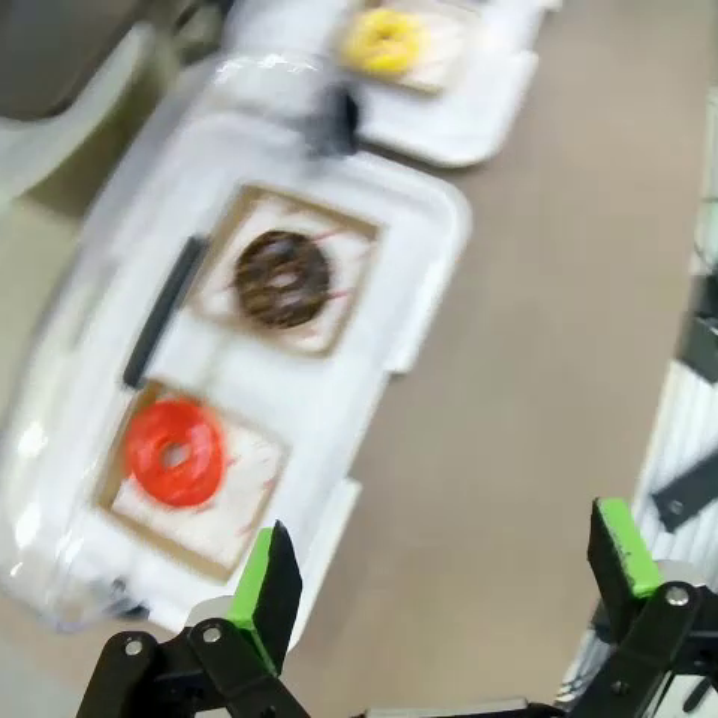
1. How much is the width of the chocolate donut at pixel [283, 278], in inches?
3.3 inches
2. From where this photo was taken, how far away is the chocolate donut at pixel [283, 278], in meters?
0.459 meters
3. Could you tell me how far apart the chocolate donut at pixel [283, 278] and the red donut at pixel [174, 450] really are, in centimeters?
17.4 centimeters
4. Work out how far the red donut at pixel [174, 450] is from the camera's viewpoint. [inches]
16.9 inches
